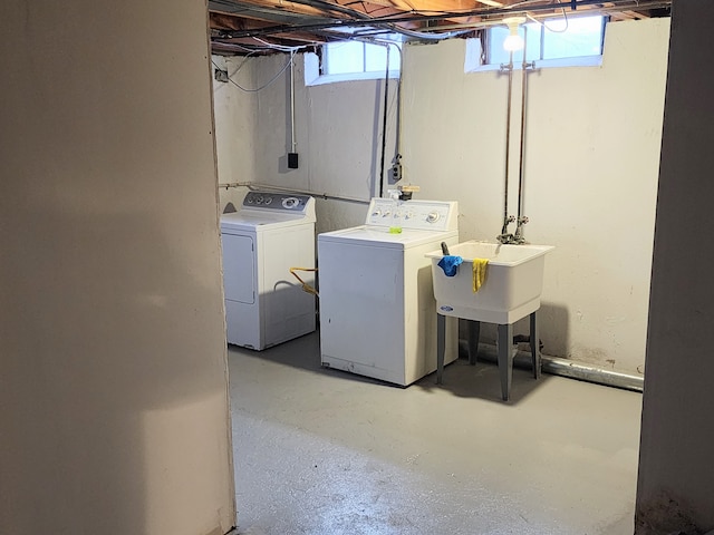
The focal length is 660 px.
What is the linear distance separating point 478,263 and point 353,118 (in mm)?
1650

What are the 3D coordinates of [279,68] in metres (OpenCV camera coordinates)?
(-0.55, -1.41, 4.71)

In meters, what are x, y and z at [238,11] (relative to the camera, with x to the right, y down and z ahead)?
(-0.55, -1.18, 3.06)

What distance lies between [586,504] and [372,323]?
1515 mm

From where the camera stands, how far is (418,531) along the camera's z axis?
2.29 m

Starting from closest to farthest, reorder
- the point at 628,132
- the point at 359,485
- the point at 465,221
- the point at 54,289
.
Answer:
the point at 54,289 → the point at 359,485 → the point at 628,132 → the point at 465,221

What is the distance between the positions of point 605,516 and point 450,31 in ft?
8.74

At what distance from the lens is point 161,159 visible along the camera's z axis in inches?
74.3

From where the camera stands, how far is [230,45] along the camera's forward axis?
437cm

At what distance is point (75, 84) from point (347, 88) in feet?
9.61

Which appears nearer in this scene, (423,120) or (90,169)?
(90,169)

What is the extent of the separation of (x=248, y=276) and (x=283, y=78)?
1.52m

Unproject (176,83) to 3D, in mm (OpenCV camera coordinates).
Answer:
(-520, -533, 1914)

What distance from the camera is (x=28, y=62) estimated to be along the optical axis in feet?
5.05

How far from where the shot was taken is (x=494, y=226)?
392 cm

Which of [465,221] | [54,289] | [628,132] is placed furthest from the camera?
[465,221]

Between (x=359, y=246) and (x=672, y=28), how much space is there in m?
2.16

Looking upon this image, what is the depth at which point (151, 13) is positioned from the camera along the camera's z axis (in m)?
1.82

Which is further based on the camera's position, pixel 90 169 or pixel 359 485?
pixel 359 485

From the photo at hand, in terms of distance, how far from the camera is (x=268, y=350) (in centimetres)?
423

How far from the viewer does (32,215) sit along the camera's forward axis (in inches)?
62.2

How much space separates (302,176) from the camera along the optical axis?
477cm
